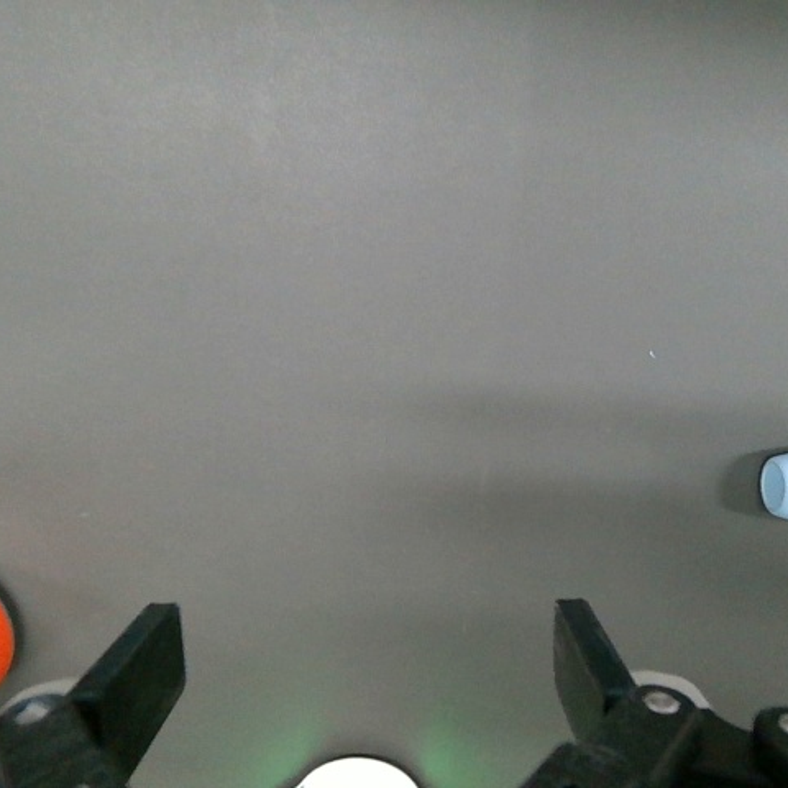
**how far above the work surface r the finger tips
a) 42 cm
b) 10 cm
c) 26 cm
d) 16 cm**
a

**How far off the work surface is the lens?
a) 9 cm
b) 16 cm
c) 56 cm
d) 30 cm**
c

